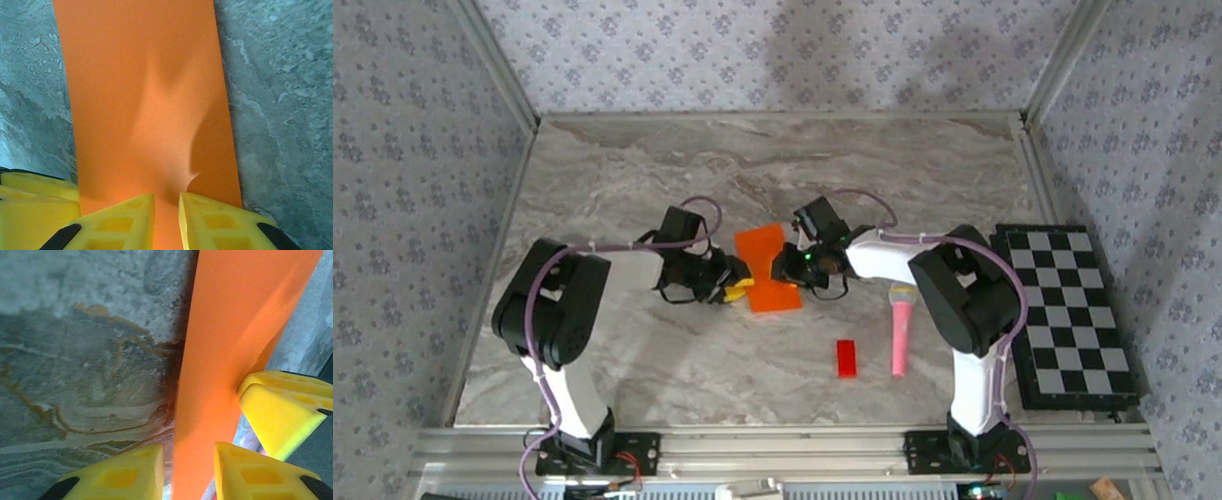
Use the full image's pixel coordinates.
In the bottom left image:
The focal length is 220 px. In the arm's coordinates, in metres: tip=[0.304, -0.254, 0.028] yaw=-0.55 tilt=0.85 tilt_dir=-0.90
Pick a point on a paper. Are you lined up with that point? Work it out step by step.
Paper: pixel (227, 347)
Going straight down, the gripper lands at: (165, 434)
Gap right in the image ≈ 0.037 m
Gap up in the image ≈ 0.029 m
Image right, in the arm's axes = (cos(yaw), sin(yaw)) = (cos(-0.55), sin(-0.55)) = (0.853, -0.523)
Image up, in the arm's axes = (-sin(yaw), cos(yaw)) = (0.523, 0.853)
Move = gap right × image right + gap up × image up = 0.037 × (0.853, -0.523) + 0.029 × (0.523, 0.853) = (0.047, 0.005) m
New position = tip + move = (0.304, -0.254) + (0.047, 0.005) = (0.351, -0.249) m
Length of the move = √(0.047² + 0.005²) = 0.047 m
Lined up (within 0.02 m)? 0.047 ≥ 0.02, so no
